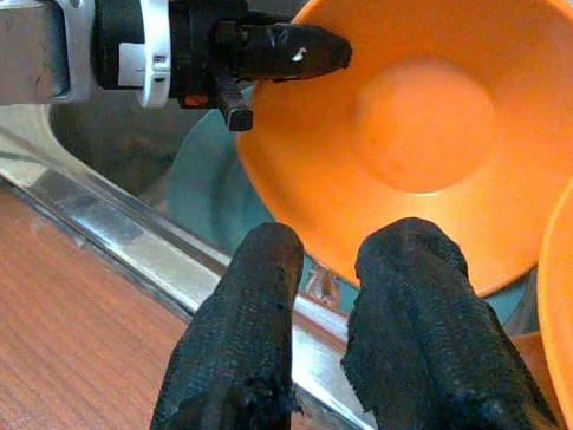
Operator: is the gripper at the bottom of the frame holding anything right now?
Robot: No, the two black fingers at the bottom are open with nothing gripped between them.
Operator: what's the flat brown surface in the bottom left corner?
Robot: wood-look countertop
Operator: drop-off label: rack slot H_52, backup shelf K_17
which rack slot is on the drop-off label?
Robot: The rack slot on the label is H_52.
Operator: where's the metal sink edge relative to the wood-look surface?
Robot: The metal sink edge runs right next to the wood-look surface.
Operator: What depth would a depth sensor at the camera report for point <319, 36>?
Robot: 25 cm.
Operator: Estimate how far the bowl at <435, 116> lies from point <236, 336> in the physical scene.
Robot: 25 cm.
